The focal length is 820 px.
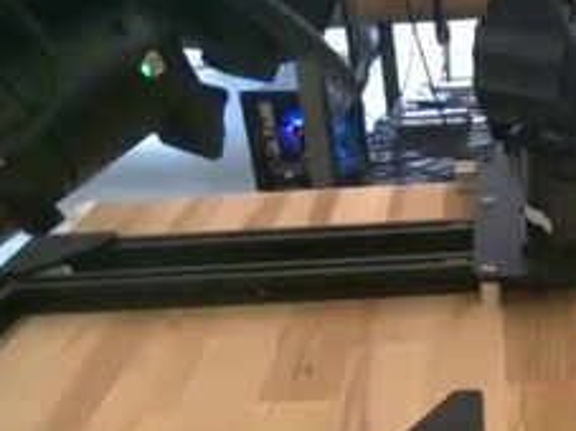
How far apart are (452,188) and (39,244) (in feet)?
0.99

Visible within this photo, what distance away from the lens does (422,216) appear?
606 mm

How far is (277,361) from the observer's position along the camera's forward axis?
479mm

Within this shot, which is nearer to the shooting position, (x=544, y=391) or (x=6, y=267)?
(x=544, y=391)

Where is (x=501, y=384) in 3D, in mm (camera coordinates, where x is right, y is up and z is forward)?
(111, -89, 417)

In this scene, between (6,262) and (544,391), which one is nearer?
(544,391)

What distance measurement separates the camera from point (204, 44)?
297mm

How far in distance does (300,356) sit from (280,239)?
0.419 feet

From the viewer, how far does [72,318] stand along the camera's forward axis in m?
0.57

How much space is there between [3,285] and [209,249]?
131mm

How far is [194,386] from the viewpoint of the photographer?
0.47 meters

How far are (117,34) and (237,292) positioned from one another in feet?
0.96

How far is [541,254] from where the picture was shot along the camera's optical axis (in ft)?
1.61

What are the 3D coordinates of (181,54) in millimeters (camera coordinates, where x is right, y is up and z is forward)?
(-33, 53, 294)

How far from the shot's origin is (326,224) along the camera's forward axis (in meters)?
0.62

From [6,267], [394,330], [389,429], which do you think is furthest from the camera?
[6,267]

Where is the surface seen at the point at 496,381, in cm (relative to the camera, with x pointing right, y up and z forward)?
(10.9, -8.8, 42.0)

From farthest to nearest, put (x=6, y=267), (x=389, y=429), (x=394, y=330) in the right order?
(x=6, y=267) > (x=394, y=330) > (x=389, y=429)

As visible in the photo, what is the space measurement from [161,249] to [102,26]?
339 millimetres

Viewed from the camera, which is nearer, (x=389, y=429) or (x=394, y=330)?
(x=389, y=429)

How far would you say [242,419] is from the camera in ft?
1.42

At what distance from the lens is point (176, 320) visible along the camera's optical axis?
0.54 m

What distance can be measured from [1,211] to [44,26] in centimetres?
5.7
